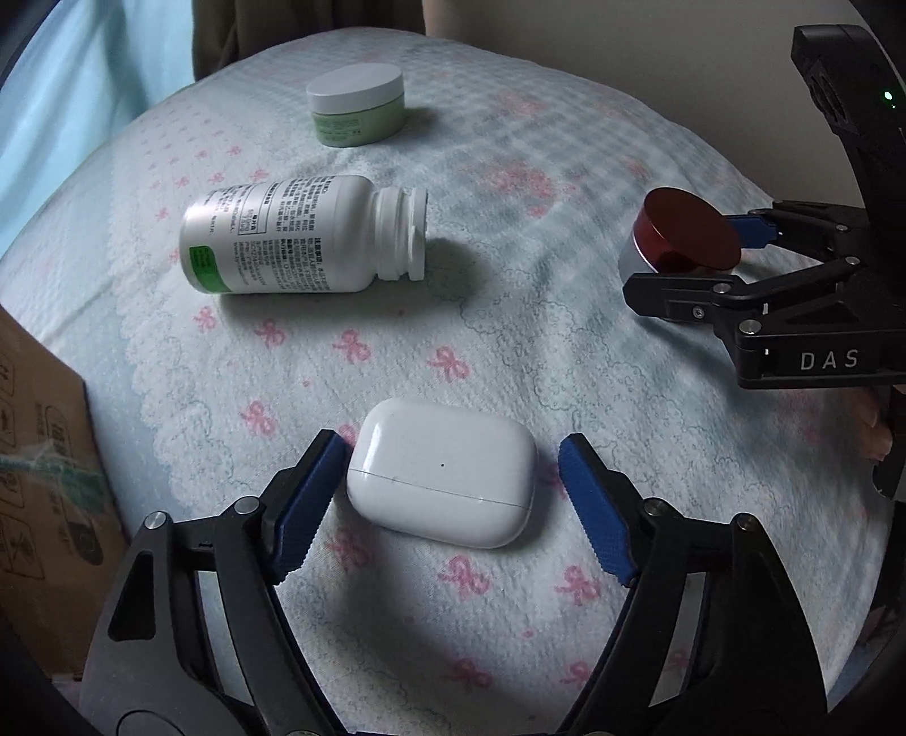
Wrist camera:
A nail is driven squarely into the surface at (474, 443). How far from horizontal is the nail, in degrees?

86

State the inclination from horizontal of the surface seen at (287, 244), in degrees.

56

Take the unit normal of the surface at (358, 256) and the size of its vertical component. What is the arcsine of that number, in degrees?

22

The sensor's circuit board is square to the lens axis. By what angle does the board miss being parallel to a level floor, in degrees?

23

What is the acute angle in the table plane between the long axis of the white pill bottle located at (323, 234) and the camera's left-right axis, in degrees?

1

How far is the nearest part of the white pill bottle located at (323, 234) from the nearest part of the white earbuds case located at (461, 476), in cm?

4.6

